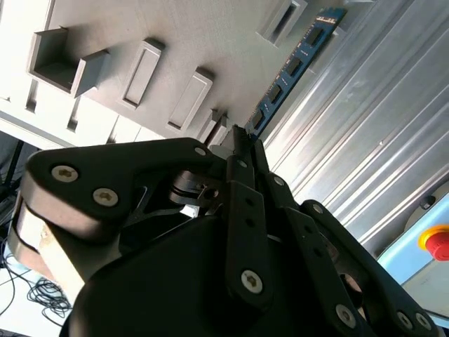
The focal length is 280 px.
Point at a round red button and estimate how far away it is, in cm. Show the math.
Pixel: (437, 243)
Edges: (437, 233), (437, 259)
Size in pixels = 259 - 233 = 26 px
True size ≈ 2.6 cm
Distance from the camera = focal length * true size / size in pixels = 280 * 2.6 / 26 = 28.0 cm
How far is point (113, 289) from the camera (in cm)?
5.5
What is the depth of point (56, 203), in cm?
6.7
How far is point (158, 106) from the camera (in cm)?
25.5
